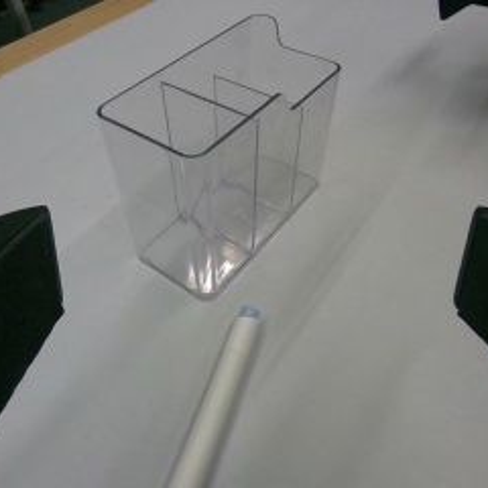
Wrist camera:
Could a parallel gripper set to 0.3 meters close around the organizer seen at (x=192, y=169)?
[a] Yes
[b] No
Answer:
a
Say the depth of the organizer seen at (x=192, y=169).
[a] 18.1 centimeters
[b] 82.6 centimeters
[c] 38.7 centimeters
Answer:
a
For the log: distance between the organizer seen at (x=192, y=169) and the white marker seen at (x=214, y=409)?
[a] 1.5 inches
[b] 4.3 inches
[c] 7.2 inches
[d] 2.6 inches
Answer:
b
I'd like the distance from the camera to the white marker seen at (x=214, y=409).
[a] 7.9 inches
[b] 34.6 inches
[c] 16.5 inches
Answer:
a
